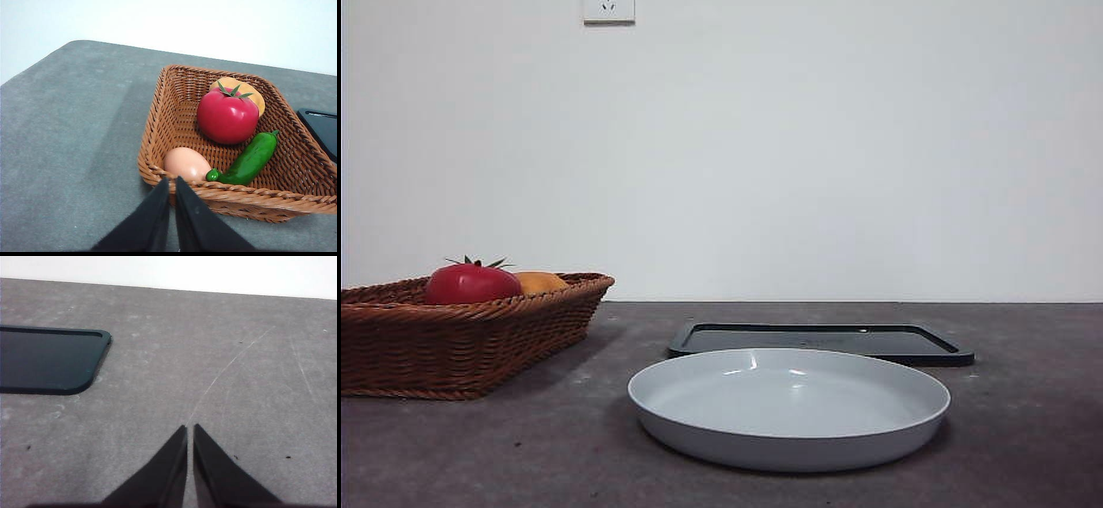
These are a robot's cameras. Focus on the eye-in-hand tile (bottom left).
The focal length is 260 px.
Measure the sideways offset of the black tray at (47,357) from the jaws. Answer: For the black tray at (47,357): 19.8 centimetres to the left.
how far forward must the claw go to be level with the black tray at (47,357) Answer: Around 24.2 centimetres to go.
